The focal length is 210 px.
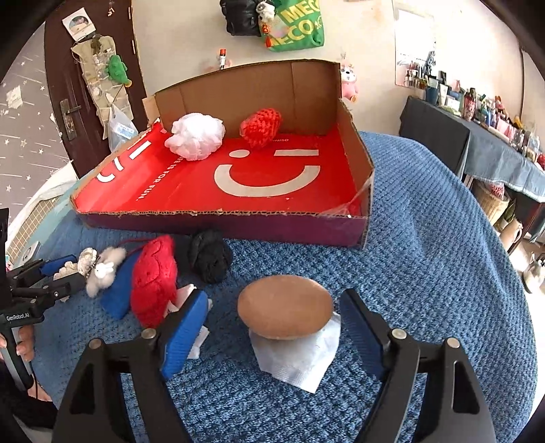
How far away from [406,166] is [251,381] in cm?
31.1

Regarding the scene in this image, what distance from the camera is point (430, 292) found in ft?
0.390

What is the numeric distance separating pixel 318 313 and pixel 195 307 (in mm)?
62

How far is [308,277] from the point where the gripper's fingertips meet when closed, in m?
0.030

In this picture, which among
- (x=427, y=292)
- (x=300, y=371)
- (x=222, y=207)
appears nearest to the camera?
(x=300, y=371)

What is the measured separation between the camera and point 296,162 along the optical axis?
0.268 meters

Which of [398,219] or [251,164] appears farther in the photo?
[251,164]

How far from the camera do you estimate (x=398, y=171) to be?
0.235m

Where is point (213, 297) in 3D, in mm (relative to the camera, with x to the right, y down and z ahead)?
(-43, 44, 142)

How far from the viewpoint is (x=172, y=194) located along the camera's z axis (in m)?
0.239

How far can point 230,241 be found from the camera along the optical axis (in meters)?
0.177

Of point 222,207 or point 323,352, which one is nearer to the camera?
point 323,352

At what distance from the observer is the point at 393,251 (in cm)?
15.1

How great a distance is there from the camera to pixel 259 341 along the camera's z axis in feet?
0.350

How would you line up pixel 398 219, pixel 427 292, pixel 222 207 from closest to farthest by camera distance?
pixel 427 292 < pixel 398 219 < pixel 222 207

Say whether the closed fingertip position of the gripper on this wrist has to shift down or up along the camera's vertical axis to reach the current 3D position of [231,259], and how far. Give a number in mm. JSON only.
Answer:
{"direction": "up", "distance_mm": 20}

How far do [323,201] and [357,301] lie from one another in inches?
4.95

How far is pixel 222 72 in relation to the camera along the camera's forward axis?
26.7 centimetres

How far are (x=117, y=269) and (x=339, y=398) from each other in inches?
8.16

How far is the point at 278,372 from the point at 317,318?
35 millimetres

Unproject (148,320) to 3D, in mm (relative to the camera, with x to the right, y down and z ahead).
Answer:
(-83, 55, 113)

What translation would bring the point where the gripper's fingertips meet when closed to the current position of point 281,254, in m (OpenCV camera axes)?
(0.005, -0.022, 0.033)

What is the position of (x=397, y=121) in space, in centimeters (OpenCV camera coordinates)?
(80.8, -74.9, 102.9)

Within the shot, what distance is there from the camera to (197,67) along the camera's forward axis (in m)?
0.965

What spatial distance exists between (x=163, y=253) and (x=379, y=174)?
253mm

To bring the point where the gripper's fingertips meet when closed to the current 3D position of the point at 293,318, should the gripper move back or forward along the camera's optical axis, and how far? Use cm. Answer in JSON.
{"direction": "back", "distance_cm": 3.2}
